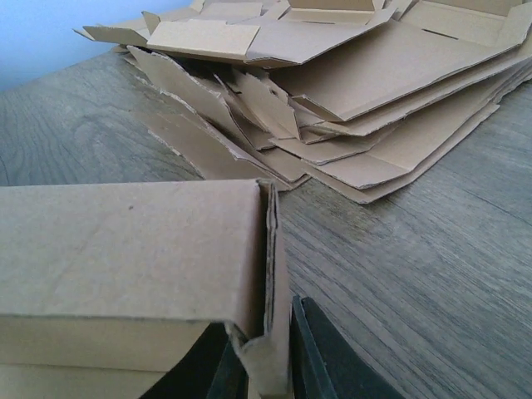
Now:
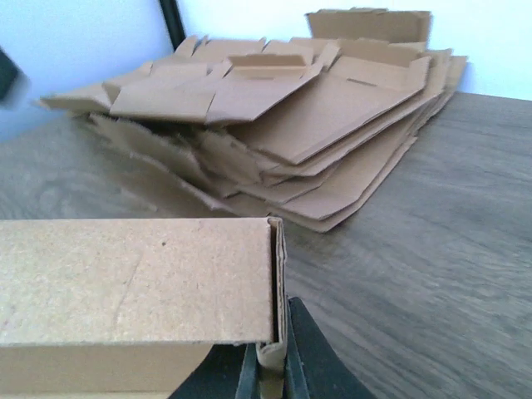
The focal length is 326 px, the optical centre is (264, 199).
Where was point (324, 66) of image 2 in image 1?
[396, 13]
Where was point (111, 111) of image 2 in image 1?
[148, 44]
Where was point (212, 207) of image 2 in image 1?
[237, 157]
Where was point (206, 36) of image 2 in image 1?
out of view
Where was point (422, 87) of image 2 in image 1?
[520, 42]
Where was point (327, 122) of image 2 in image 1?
[388, 77]
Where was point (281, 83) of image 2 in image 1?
[341, 28]
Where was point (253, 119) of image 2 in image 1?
[299, 63]
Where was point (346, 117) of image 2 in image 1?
[413, 73]
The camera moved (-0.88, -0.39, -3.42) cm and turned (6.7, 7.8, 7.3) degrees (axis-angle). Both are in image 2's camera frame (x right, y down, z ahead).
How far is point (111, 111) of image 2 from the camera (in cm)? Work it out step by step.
Same point in image 1: (148, 44)
Lens distortion: small
Corrected for the turn = (148, 44) rotated by (-6.7, -7.8, -7.3) degrees = (85, 99)
Disparity in x = 85 - 111 = -26 px
Pixels from centre = 85 - 264 = -179 px
Depth = (focal length * move right - pixels from centre * move ahead) / disparity = (326 * (-0.88) - (-179) * (-3.42)) / (-26) = (-286.88 - 612.18) / (-26) = -899.06 / (-26) = 34.6 cm
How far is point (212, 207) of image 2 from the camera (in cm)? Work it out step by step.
Same point in image 1: (237, 157)
Lens distortion: small
Corrected for the turn = (237, 157) rotated by (-6.7, -7.8, -7.3) degrees = (189, 201)
Disparity in x = 189 - 212 = -23 px
Pixels from centre = 189 - 264 = -75 px
Depth = (focal length * move right - pixels from centre * move ahead) / disparity = (326 * (-0.88) - (-75) * (-3.42)) / (-23) = (-286.88 - 256.5) / (-23) = -543.38 / (-23) = 23.6 cm
